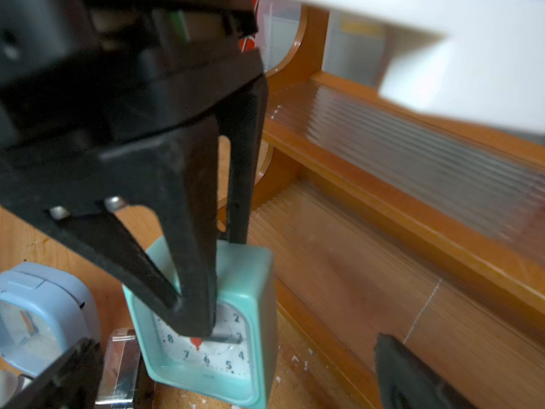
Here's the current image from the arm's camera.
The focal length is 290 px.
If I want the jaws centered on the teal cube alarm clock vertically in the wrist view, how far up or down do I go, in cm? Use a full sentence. The up/down offset of the teal cube alarm clock from the tool axis, in the end effector's frame, is 3.3 centimeters down.
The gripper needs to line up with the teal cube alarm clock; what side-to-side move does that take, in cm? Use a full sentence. The arm's lateral step to align the jaws with the teal cube alarm clock is 0.6 centimeters to the left.
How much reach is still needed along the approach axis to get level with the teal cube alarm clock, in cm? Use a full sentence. Along the gripper's pointing direction, the teal cube alarm clock lies ahead of the fingertips by 1.7 centimeters.
